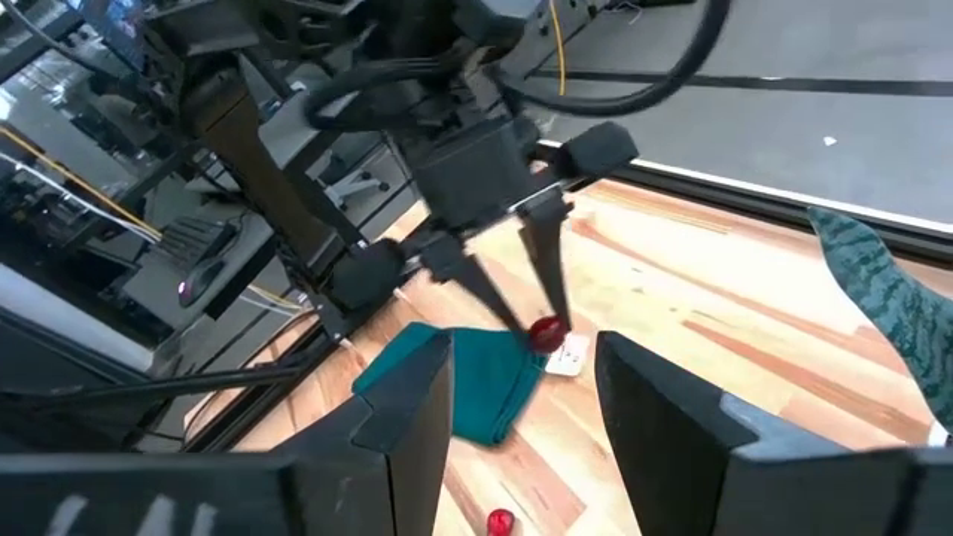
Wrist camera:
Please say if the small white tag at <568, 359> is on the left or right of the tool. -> Right
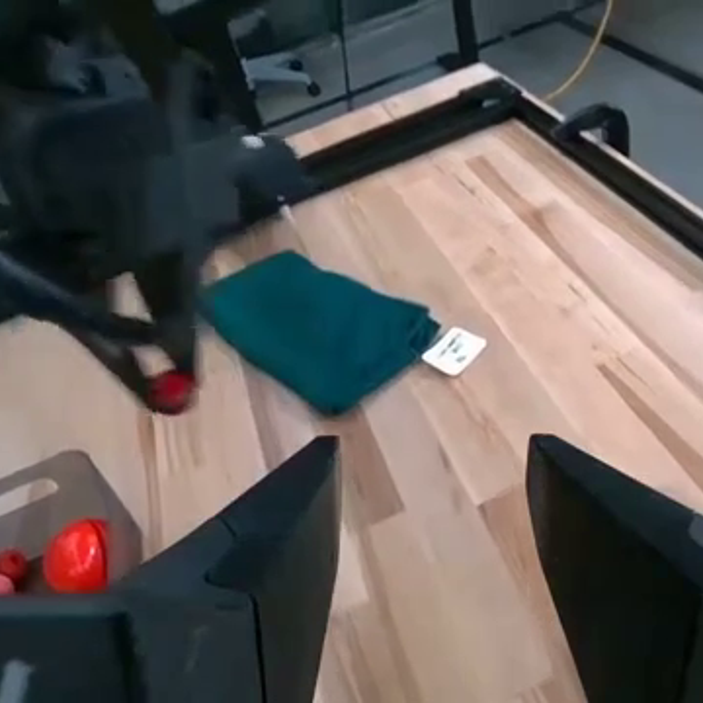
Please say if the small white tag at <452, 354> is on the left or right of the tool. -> Right
